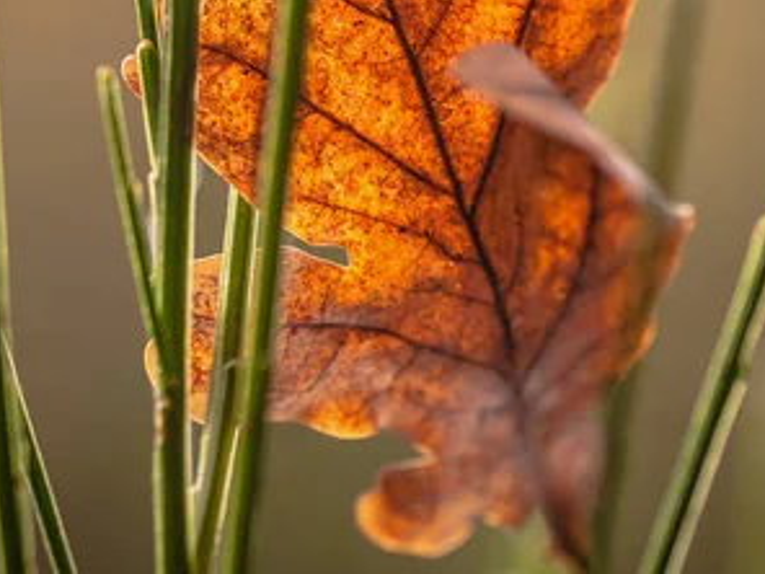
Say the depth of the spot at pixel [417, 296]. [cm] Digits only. 20.1
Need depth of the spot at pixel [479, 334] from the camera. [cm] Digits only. 19.5
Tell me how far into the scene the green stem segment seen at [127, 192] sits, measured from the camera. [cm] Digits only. 19.8
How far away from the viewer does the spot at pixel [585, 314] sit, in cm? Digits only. 18.3
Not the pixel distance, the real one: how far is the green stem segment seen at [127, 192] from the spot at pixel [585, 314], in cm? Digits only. 4.8
